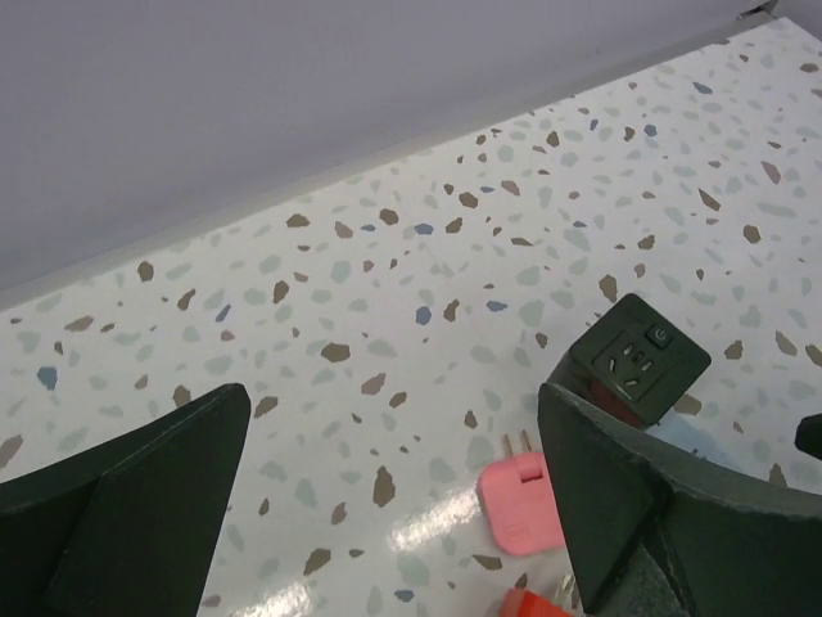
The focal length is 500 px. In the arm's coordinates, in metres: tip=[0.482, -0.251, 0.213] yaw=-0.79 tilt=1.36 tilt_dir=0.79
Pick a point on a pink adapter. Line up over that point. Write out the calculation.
Pink adapter: at (515, 485)
Going straight down, the gripper lands at: (413, 504)
Error right in the picture ≈ 0.065 m
Error up in the picture ≈ 0.009 m
Picture right, in the arm's axes = (cos(yaw), sin(yaw)) = (cos(-0.79), sin(-0.79)) = (0.704, -0.710)
Picture up, in the arm's axes = (-sin(yaw), cos(yaw)) = (0.710, 0.704)
Move = error right · picture right + error up · picture up = 0.065 · (0.704, -0.710) + 0.009 · (0.710, 0.704) = (0.052, -0.040) m
New position = tip + move = (0.482, -0.251) + (0.052, -0.040) = (0.534, -0.291) m
Distance to move = √(0.052² + (-0.040)²) = 0.066 m
Already lined up (within 0.02 m)? 0.066 ≥ 0.02, so no
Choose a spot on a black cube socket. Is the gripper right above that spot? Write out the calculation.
Black cube socket: at (635, 363)
Going straight down, the gripper lands at: (413, 504)
Error right in the picture ≈ 0.124 m
Error up in the picture ≈ 0.059 m
Picture right, in the arm's axes = (cos(yaw), sin(yaw)) = (cos(-0.79), sin(-0.79)) = (0.704, -0.710)
Picture up, in the arm's axes = (-sin(yaw), cos(yaw)) = (0.710, 0.704)
Move = error right · picture right + error up · picture up = 0.124 · (0.704, -0.710) + 0.059 · (0.710, 0.704) = (0.129, -0.047) m
New position = tip + move = (0.482, -0.251) + (0.129, -0.047) = (0.611, -0.298) m
Distance to move = √(0.129² + (-0.047)²) = 0.137 m
Lined up (within 0.02 m)? 0.137 ≥ 0.02, so no
